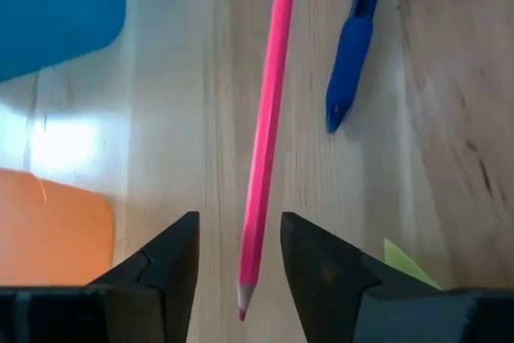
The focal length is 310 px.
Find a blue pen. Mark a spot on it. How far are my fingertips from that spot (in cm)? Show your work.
Where the fingertips would meet: pixel (245, 228), depth ~ 11.0 cm
Blue pen: pixel (355, 36), depth ~ 12.4 cm
Ahead = object depth - fingertip depth = 12.4 - 11.0 = 1.4 cm
Right of the fingertips ~ 4.6 cm
Down from the fingertips ~ -7.5 cm
Total distance = sqrt(ahead**2 + right**2 + down**2) = sqrt(1.4**2 + 4.6**2 + (-7.5)**2) = 8.9 cm
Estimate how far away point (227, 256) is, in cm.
14.1
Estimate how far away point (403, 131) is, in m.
0.116
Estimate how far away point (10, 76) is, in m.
0.230
